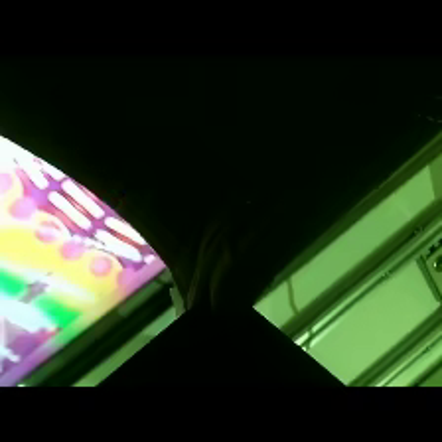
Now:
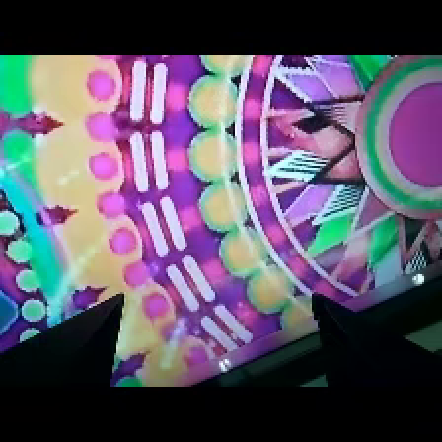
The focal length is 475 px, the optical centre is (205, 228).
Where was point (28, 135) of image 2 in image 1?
out of view
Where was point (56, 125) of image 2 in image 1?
out of view
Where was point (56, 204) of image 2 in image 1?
out of view
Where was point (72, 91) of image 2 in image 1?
out of view
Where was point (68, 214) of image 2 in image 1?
out of view
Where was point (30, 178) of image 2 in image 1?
out of view
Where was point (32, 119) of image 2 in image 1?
out of view
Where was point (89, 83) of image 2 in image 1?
out of view
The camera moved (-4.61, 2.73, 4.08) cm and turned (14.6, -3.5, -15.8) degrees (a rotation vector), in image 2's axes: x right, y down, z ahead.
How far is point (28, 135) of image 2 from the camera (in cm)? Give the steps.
In image 1: out of view, so can't triangulate
Estimated depth ≈ 29.4 cm
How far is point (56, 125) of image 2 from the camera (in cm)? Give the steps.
In image 1: out of view, so can't triangulate
Estimated depth ≈ 29.6 cm
